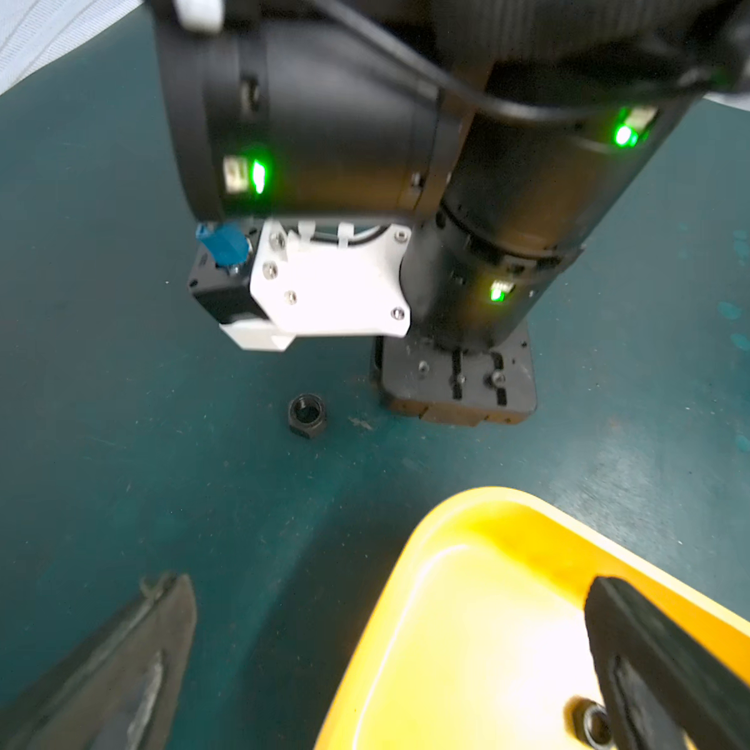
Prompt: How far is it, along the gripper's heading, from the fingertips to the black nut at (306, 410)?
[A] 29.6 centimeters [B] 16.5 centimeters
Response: B

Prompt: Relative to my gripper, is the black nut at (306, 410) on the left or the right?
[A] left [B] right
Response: A

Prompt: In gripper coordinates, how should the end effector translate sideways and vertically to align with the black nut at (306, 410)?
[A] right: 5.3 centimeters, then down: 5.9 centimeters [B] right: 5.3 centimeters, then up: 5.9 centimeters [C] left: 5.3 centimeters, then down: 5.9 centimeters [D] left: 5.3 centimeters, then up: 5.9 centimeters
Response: C

